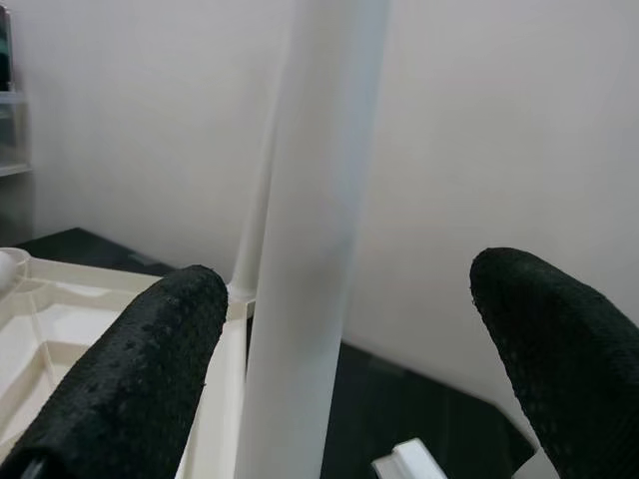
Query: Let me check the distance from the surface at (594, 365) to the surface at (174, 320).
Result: 0.069 metres
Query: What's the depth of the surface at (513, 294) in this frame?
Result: 0.084 metres
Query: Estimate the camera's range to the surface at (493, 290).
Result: 0.091 metres
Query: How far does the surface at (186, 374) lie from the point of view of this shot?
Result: 0.074 metres
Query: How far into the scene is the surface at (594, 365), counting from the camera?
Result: 0.063 metres
